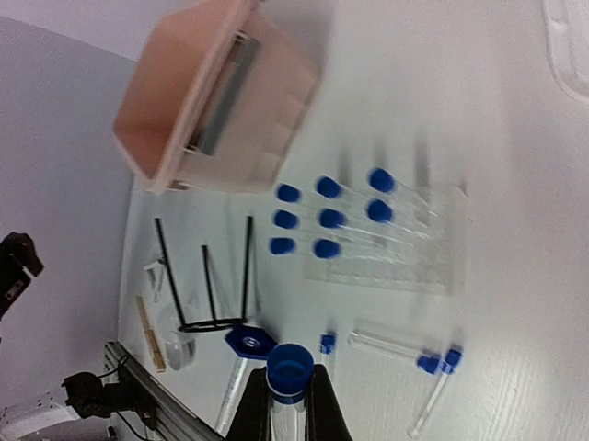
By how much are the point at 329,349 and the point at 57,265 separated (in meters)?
0.66

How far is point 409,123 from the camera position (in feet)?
0.86

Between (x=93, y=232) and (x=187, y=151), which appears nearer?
(x=187, y=151)

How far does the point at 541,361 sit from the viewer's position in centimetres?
15.7

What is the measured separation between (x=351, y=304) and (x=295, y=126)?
0.20 metres

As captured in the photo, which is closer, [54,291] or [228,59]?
[228,59]

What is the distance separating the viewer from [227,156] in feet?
0.98

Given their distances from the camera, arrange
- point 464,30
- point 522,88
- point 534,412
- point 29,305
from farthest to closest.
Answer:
point 29,305, point 464,30, point 522,88, point 534,412

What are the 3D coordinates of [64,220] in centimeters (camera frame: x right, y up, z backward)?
(-52.0, 0.0, -61.3)

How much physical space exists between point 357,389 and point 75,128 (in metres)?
0.78

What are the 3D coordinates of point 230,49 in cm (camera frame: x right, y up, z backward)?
(-4.9, 14.6, -23.9)

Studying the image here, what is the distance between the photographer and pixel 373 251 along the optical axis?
26.9 cm

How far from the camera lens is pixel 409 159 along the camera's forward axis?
25.8 centimetres

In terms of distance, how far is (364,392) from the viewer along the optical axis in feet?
0.82

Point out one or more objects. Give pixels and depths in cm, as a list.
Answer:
- blue-capped tube [290,378]: 8.0 cm

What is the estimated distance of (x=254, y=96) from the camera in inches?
11.22

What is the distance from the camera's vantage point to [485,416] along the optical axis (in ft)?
0.57

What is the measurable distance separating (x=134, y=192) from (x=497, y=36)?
761 millimetres
